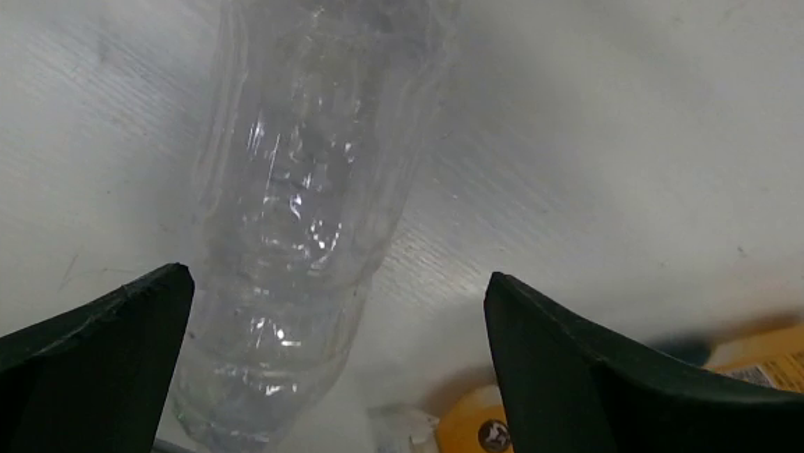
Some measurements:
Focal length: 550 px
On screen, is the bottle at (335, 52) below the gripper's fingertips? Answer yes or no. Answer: No.
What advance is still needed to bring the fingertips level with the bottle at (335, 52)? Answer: 0.071 m more.
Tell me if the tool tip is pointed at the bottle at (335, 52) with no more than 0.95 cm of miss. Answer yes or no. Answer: no
